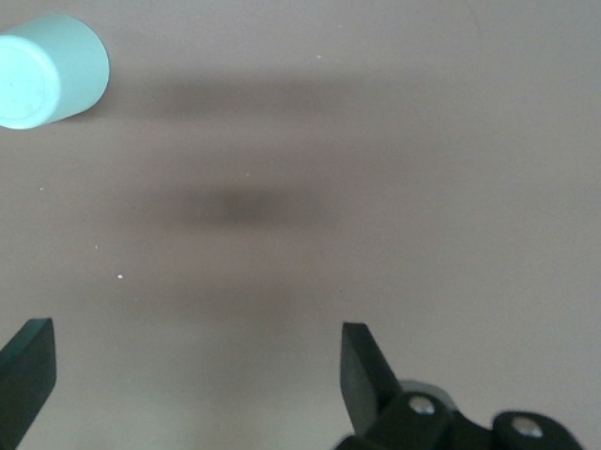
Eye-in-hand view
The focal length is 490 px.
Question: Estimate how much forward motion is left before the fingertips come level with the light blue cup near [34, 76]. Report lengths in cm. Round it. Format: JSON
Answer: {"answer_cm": 13}

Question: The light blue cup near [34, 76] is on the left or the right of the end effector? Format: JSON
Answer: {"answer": "left"}

